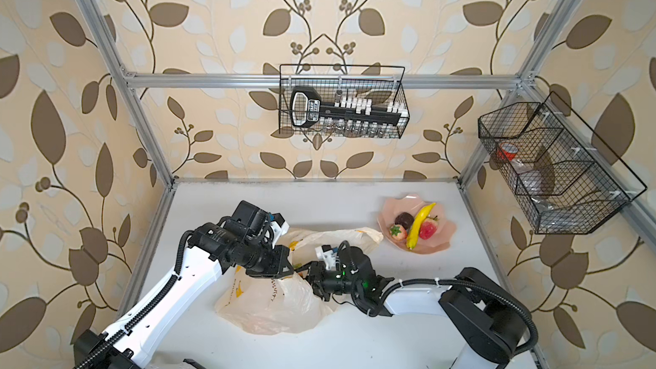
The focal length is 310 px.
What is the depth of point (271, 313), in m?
0.736
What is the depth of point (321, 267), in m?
0.777
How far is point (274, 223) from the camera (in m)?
0.699
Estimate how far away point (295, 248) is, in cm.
74.4
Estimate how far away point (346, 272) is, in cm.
70.4
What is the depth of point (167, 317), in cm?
44.4
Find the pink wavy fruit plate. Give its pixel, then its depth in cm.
(389, 208), 109.4 cm
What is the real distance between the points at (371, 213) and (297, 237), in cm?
41.8
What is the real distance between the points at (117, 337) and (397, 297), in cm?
49.0
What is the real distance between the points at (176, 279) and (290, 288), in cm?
28.7
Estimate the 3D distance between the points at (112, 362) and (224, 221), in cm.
28.6
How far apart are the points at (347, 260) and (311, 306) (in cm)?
13.5
